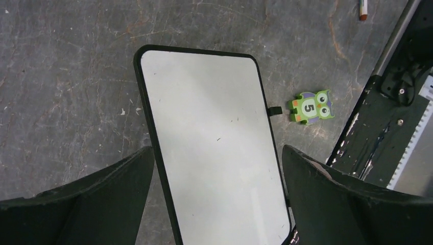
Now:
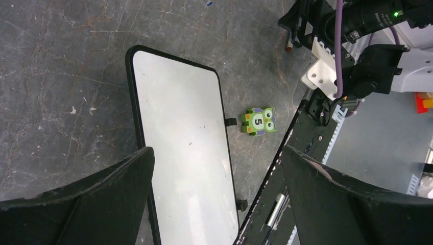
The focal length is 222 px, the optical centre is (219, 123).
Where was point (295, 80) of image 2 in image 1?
[359, 52]
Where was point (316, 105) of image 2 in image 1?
[393, 80]
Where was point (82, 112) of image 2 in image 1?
[130, 113]
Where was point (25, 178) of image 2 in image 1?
[93, 171]
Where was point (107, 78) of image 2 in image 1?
hidden
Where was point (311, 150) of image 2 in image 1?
[386, 138]
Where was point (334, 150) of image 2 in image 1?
[425, 137]
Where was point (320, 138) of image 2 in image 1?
[400, 121]
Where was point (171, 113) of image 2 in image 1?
[191, 109]
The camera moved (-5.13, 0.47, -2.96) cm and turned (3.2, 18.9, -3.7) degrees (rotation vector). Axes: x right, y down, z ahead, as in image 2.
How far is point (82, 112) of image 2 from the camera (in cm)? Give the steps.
In image 1: (130, 113)
Lens distortion: small
Corrected for the turn = (130, 113) rotated by (-3.2, -18.9, 3.7) degrees = (29, 115)
Shift in x = 29 - 82 = -53 px
Pixels from centre = 29 - 219 = -190 px
Depth = (focal length * move right - pixels from centre * move ahead) / shift = (222 * (-5.13) - (-190) * (-2.96)) / (-53) = (-1138.86 - 562.4) / (-53) = -1701.26 / (-53) = 32.1 cm
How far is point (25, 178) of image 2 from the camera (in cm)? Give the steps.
In image 1: (93, 171)
Lens distortion: small
Corrected for the turn = (93, 171) rotated by (-3.2, -18.9, 3.7) degrees = (-40, 188)
Shift in x = -40 - 25 = -65 px
Pixels from centre = -40 - 219 = -259 px
Depth = (focal length * move right - pixels from centre * move ahead) / shift = (222 * (-5.13) - (-259) * (-2.96)) / (-65) = (-1138.86 - 766.64) / (-65) = -1905.5 / (-65) = 29.3 cm
